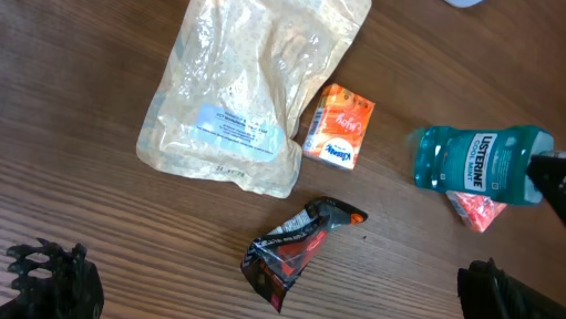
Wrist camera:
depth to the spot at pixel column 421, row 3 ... 41.6 centimetres
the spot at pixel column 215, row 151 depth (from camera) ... 31.1 centimetres
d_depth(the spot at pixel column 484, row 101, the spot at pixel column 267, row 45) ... 14.6 centimetres
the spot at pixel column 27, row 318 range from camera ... 6.9 centimetres
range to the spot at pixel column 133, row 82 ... 30.7 centimetres
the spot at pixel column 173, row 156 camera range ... 30.3 centimetres
